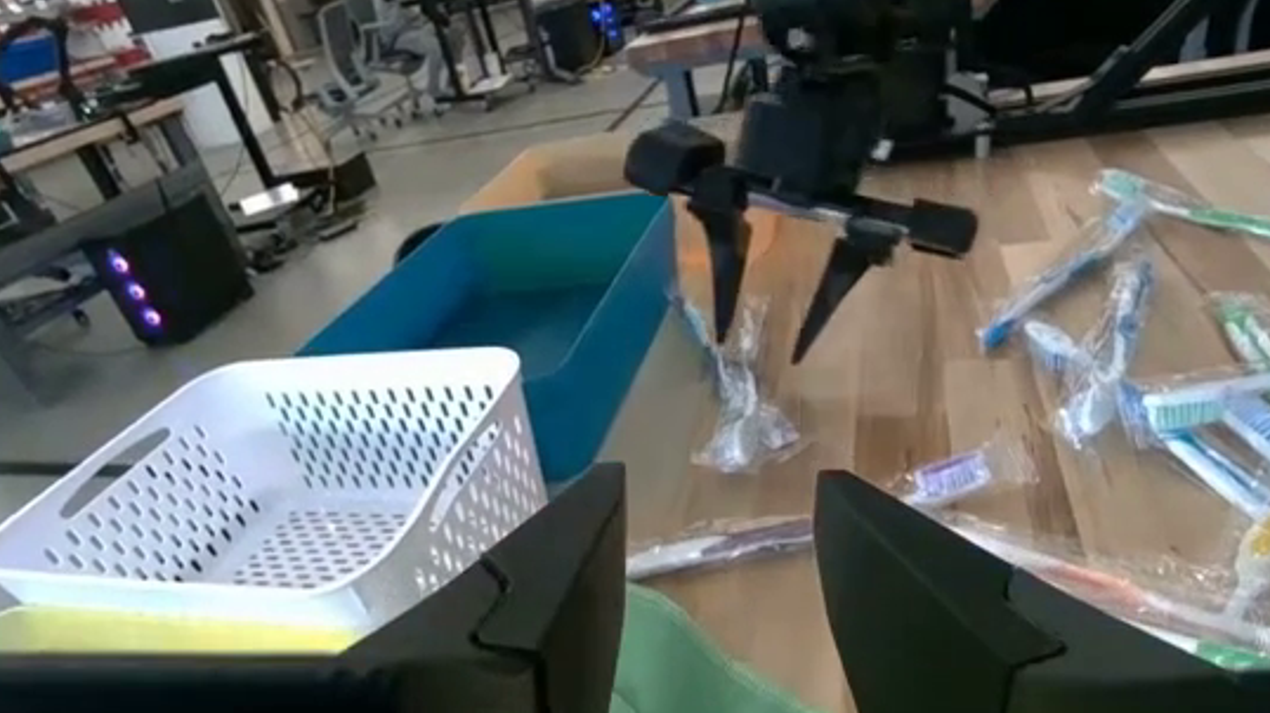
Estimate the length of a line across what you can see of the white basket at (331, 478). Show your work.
Physical span ≈ 21.6 cm
Edge pixels: (19, 511), (542, 482)
Span in pixels = √((542 - 19)² + (511 - 482)²) = 524 px
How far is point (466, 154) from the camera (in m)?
4.828
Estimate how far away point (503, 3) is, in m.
5.672
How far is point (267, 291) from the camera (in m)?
3.434
